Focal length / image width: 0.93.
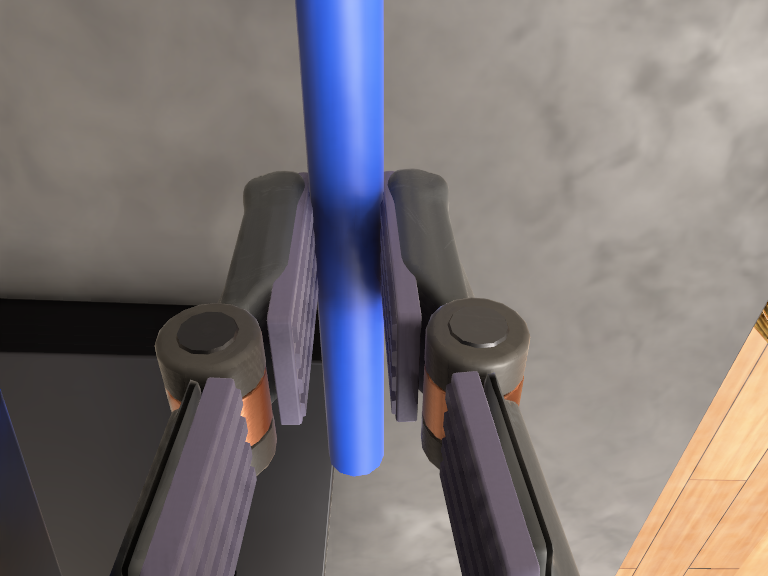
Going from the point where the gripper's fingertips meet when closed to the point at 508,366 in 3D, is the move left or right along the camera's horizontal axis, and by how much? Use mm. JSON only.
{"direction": "right", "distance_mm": 24}

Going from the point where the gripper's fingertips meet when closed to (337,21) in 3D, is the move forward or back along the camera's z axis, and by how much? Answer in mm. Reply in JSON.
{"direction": "back", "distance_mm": 27}

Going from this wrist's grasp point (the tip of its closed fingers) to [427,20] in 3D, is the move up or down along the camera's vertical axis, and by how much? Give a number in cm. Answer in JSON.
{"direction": "up", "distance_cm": 10.1}

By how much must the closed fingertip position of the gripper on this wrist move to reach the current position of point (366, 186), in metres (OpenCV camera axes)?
(0.004, -0.014, -0.008)

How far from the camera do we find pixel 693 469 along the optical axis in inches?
62.52

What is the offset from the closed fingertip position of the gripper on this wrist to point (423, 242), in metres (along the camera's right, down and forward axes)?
(0.013, -0.003, -0.016)

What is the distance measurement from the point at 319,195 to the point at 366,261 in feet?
0.054

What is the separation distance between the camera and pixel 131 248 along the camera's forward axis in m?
0.342

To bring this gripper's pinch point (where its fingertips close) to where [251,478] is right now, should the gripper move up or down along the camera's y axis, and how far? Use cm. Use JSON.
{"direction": "down", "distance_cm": 3.3}

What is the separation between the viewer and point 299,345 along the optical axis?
0.369ft

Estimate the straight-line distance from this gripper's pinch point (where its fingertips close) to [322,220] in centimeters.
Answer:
1.0

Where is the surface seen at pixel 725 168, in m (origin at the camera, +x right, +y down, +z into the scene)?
(0.159, -0.056, 0.335)

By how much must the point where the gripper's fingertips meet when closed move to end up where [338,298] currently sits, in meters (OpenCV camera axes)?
(-0.002, 0.006, 0.007)

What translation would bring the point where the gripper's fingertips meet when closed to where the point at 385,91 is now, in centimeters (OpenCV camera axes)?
(0.7, -7.8, 16.5)

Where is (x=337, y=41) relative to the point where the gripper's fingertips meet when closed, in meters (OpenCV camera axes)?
(0.000, -0.034, -0.025)

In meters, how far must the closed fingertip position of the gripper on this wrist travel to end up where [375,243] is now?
0.007

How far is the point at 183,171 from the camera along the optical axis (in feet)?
1.045

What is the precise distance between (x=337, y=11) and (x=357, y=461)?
10.7 cm

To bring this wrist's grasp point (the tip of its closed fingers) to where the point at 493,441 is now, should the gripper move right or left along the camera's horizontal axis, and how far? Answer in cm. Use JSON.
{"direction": "right", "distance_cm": 2.0}
